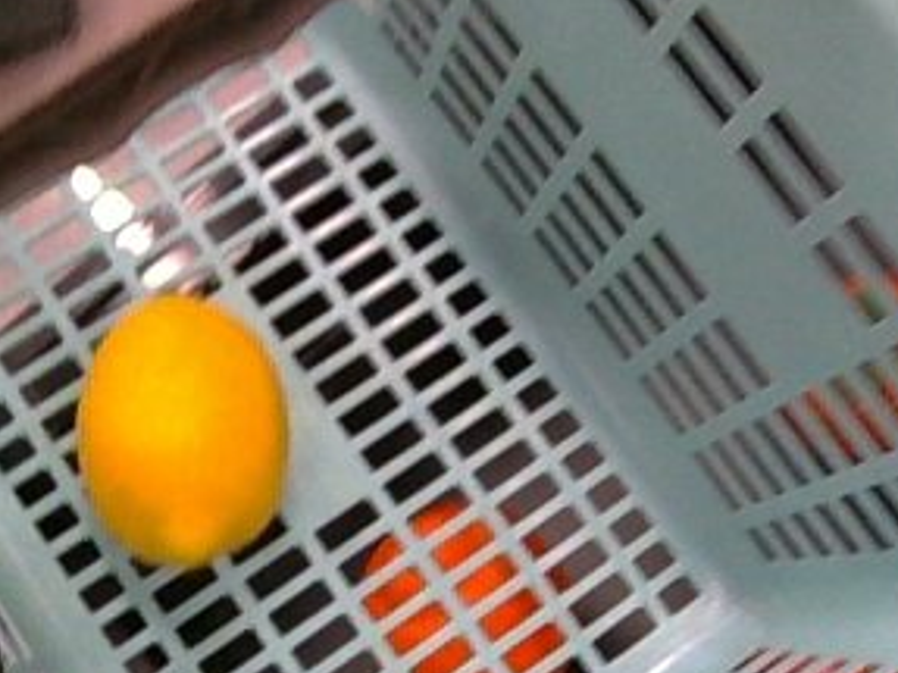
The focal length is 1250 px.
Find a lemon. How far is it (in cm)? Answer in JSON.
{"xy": [183, 399], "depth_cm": 37.2}
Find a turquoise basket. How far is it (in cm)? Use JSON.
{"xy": [614, 239], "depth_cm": 36.7}
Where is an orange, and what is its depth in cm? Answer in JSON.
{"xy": [530, 640], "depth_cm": 41.9}
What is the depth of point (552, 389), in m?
0.438
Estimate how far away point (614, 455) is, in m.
0.431
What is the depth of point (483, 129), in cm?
39.8
